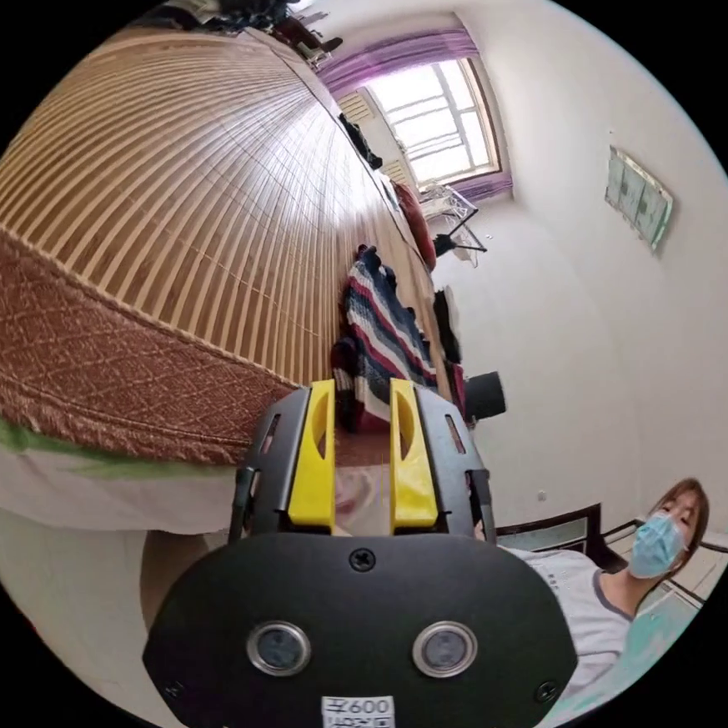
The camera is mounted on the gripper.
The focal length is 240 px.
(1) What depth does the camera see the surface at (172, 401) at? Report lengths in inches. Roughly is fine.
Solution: That's 5 inches.
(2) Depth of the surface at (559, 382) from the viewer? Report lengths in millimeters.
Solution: Estimated at 3019 millimeters.
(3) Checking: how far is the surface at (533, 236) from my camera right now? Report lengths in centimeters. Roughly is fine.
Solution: The surface at (533, 236) sits about 389 centimeters away.
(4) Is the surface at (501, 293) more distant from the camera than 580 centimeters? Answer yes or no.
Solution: No
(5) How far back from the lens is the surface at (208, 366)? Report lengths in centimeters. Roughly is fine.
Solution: Approximately 15 centimeters.
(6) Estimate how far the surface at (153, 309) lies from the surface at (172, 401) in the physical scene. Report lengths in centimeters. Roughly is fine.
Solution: Looks like 6 centimeters.
